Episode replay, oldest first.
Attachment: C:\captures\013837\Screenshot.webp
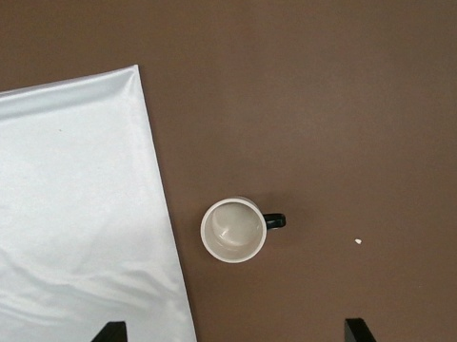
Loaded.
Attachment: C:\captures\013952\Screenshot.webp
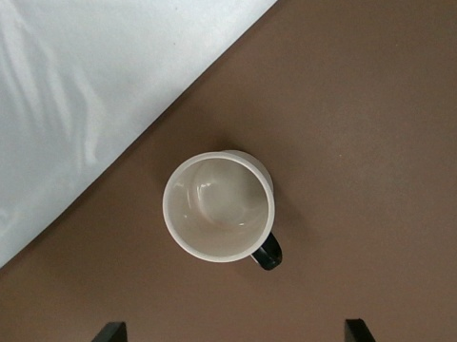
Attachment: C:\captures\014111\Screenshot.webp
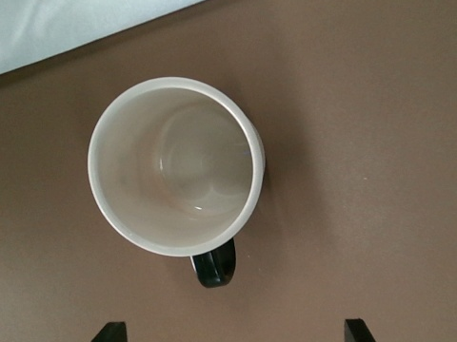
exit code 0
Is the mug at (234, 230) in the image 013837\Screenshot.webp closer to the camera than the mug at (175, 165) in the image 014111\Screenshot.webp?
no
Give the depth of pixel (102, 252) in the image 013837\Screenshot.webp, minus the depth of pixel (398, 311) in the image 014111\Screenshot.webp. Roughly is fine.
37 cm
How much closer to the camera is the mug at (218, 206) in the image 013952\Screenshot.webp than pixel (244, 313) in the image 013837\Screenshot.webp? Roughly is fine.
22 cm
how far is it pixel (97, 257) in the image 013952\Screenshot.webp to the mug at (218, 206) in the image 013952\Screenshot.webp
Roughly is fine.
about 15 cm
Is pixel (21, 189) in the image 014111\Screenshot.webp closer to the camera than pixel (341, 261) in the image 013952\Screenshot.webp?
yes
